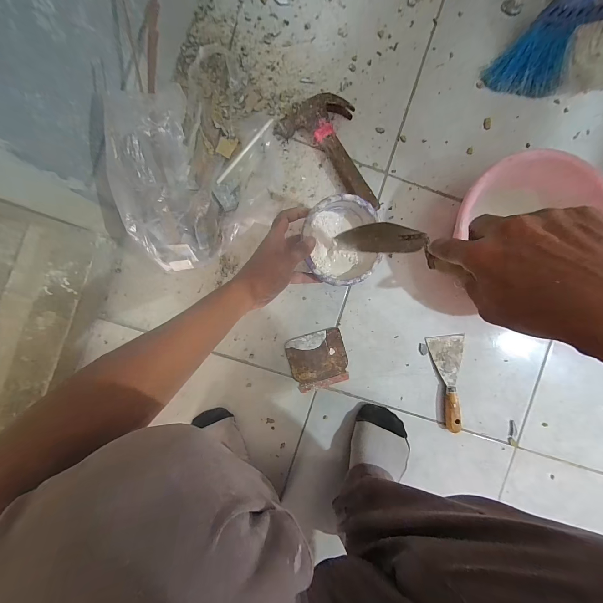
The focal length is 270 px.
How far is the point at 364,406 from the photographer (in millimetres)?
491

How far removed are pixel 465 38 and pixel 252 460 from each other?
33.41 inches

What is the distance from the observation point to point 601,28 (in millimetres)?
466

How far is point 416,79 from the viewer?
484 millimetres

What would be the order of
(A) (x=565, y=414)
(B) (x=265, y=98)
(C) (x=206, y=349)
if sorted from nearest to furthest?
(C) (x=206, y=349) → (B) (x=265, y=98) → (A) (x=565, y=414)

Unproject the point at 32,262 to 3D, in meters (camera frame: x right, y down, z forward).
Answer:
(-0.461, -0.067, 0.459)

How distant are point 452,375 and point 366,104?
51.5cm

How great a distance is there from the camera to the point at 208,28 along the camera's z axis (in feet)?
1.495

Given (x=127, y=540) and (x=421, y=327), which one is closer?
(x=127, y=540)

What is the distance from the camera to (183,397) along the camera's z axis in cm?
46.9

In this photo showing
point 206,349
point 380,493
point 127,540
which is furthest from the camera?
point 380,493

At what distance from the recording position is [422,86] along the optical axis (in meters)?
0.484

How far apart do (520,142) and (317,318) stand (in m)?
0.502

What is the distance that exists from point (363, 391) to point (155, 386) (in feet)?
1.185

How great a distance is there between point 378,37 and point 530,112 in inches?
12.14

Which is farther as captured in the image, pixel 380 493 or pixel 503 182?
pixel 503 182

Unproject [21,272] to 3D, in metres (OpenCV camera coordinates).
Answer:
(-0.478, -0.050, 0.459)

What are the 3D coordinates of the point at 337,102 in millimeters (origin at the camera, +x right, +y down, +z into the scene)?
(60, -333, 449)

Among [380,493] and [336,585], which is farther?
[380,493]

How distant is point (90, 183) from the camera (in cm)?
36.8

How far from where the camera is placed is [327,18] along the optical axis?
46.5cm

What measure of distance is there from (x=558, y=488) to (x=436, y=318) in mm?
432

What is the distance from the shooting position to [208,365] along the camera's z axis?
0.469 metres
